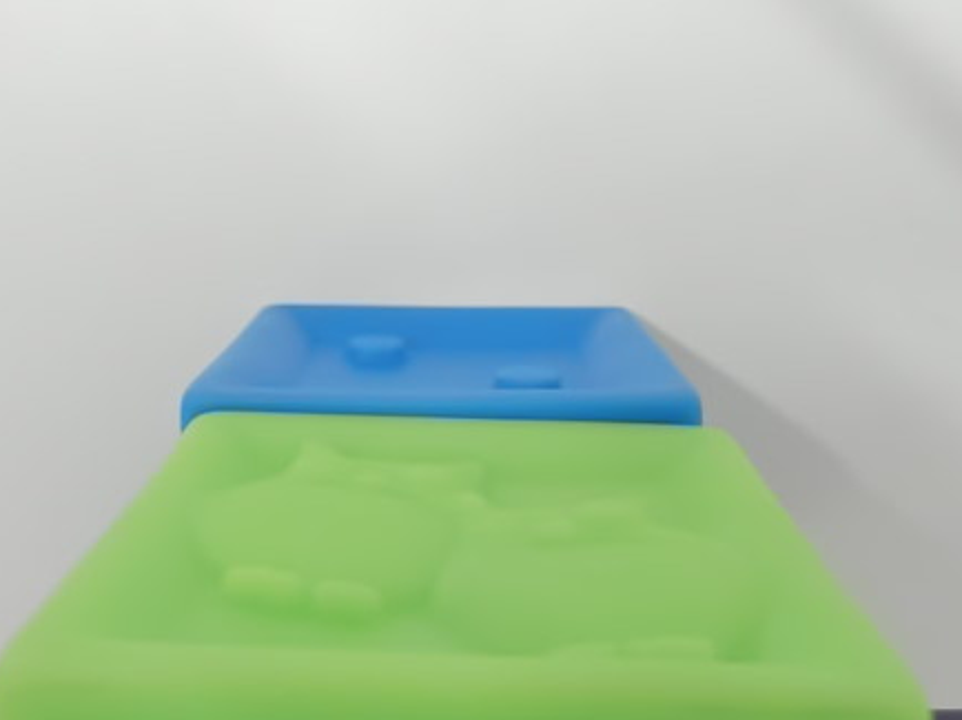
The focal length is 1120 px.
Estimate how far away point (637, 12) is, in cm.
15.1
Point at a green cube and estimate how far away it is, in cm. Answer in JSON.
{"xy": [395, 692], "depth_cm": 6.6}
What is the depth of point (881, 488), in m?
0.169
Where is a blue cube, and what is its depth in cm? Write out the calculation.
Location: (322, 368)
Edge pixels: (209, 365), (674, 365)
Size in the image = 674 - 209 = 465 px
Physical size: about 5.1 cm
Distance from the camera = focal length * physical size / size in the image = 1120 * 5.1 / 465 = 12.3 cm
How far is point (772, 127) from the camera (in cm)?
15.5
